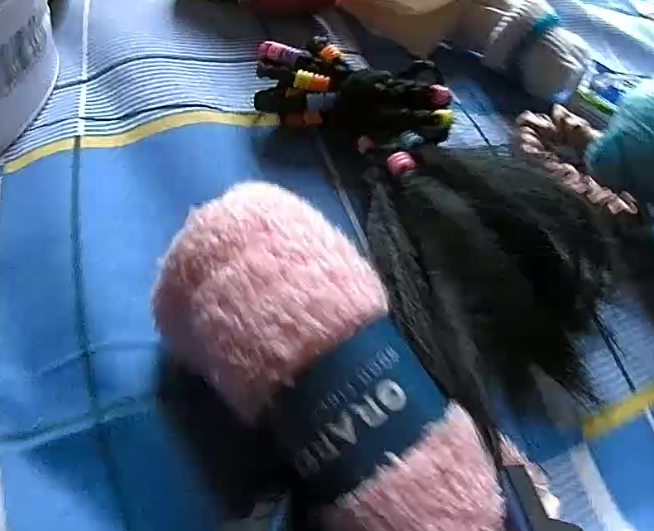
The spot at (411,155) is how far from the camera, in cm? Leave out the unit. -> 17.2
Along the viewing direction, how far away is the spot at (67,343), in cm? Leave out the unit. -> 13.7
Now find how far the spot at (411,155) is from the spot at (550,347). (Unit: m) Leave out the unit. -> 0.080
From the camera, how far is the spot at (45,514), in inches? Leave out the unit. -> 4.2
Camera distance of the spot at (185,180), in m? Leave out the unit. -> 0.178
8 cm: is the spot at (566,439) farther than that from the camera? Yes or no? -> yes
